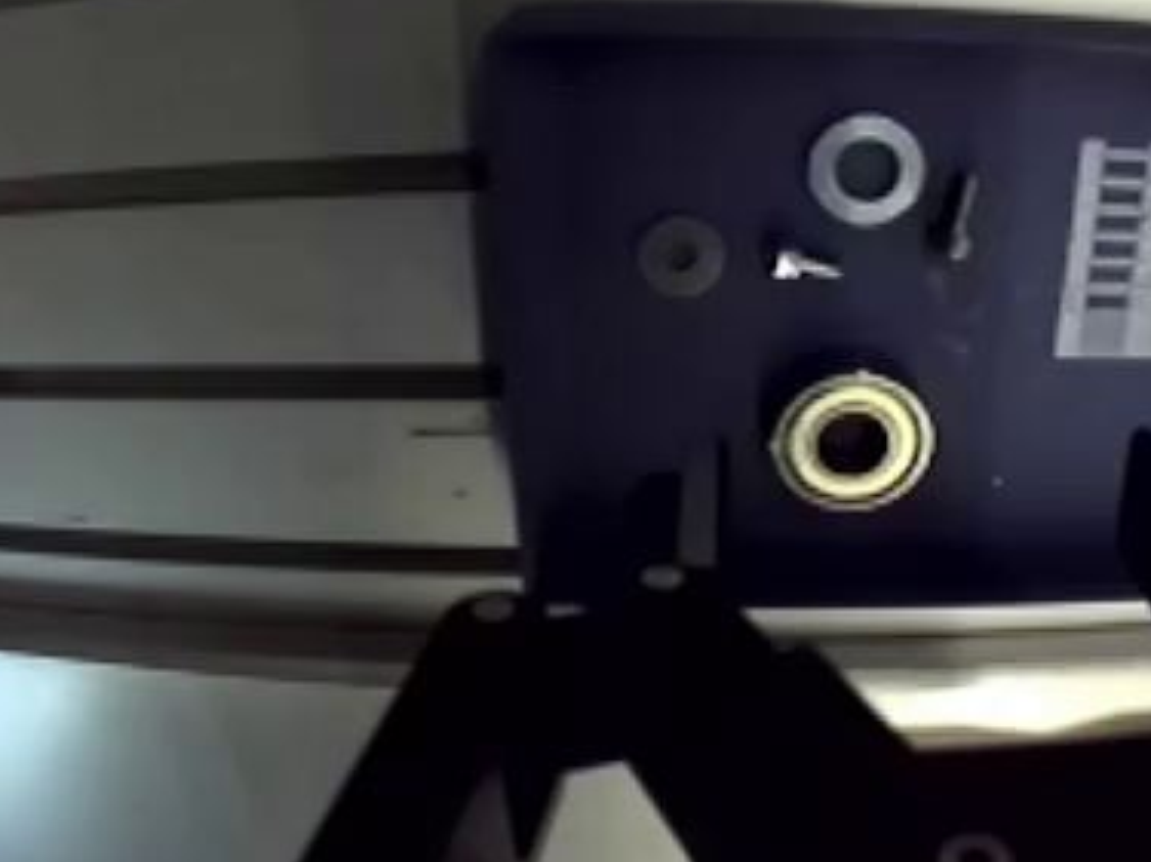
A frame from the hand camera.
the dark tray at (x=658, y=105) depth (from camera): 9.1 inches
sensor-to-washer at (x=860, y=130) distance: 9.0 inches
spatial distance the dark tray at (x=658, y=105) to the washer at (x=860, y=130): 1.6 inches
